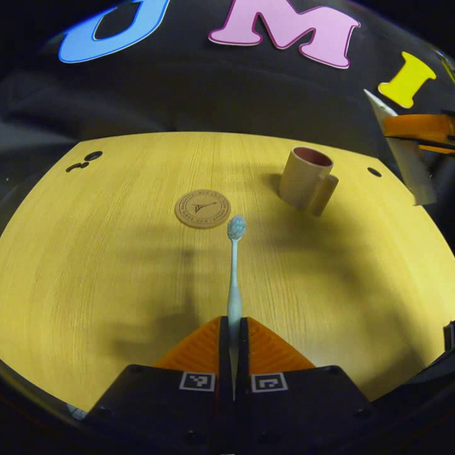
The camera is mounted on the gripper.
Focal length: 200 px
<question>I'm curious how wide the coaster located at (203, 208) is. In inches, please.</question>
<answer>Roughly 3.3 inches.</answer>
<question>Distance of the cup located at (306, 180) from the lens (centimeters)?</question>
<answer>Roughly 28.9 centimeters.</answer>
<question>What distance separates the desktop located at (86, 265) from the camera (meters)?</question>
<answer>Roughly 0.205 meters.</answer>
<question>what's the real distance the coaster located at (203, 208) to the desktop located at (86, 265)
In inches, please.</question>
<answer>Roughly 7.6 inches.</answer>
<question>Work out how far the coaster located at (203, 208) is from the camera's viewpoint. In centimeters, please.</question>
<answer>Roughly 29.9 centimeters.</answer>
